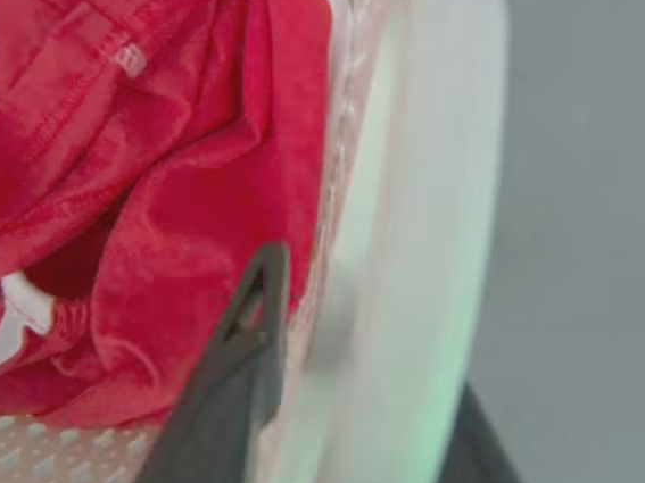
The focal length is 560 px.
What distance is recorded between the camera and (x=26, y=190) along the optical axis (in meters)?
0.176

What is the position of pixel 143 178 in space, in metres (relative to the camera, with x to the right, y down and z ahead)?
(-0.059, -0.021, 0.184)

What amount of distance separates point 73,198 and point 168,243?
3.4 centimetres

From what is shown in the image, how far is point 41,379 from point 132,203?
88mm

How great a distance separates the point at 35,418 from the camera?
0.731 ft

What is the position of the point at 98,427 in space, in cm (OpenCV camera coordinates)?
(-8.9, 7.4, 22.2)

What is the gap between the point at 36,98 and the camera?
165mm

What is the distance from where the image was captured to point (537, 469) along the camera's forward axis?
0.793ft

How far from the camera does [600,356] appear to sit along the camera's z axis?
8.92 inches

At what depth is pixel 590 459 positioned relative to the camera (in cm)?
23.8

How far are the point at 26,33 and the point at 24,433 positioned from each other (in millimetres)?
151

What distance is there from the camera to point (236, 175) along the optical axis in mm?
202

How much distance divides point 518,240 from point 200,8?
144 millimetres

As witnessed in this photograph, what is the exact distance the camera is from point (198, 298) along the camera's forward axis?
0.187 m

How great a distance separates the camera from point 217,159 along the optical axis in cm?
19.4

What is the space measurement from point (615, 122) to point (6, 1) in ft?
0.677

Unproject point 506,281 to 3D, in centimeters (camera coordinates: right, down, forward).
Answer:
(7.3, 1.6, 22.4)

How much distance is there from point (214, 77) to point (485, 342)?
0.147 metres
